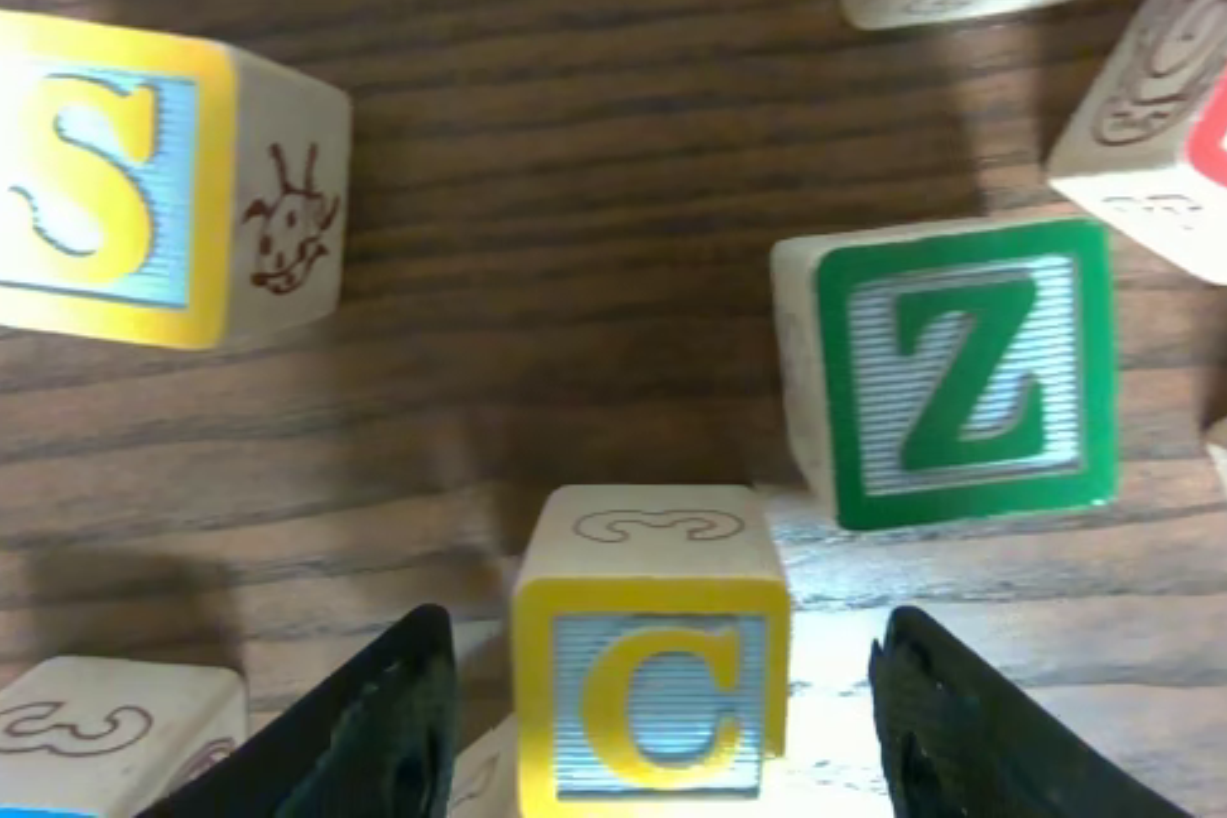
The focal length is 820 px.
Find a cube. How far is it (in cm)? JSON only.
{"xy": [942, 316], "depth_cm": 8.1}
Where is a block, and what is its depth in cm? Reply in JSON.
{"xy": [140, 152], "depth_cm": 7.8}
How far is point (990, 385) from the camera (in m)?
0.082
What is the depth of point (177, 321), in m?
0.081
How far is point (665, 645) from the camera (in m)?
0.086
